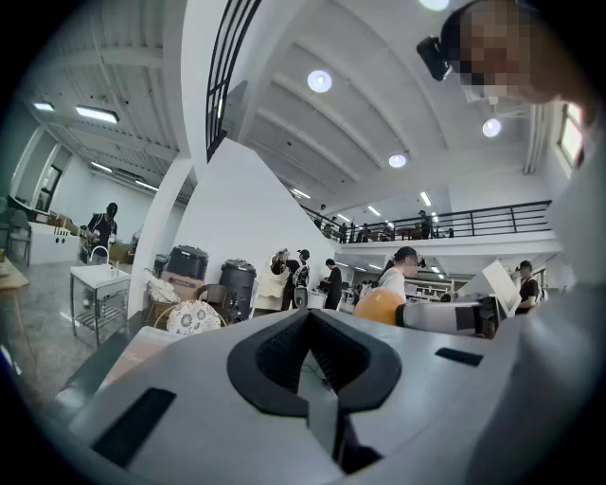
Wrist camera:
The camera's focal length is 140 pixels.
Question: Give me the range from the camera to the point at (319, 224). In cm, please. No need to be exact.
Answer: The camera sees the point at (319, 224) at a depth of 611 cm.

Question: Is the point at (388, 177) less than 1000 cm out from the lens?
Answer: Yes.

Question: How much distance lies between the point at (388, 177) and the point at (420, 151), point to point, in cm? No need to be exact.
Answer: The Euclidean distance from the point at (388, 177) to the point at (420, 151) measures 157 cm.

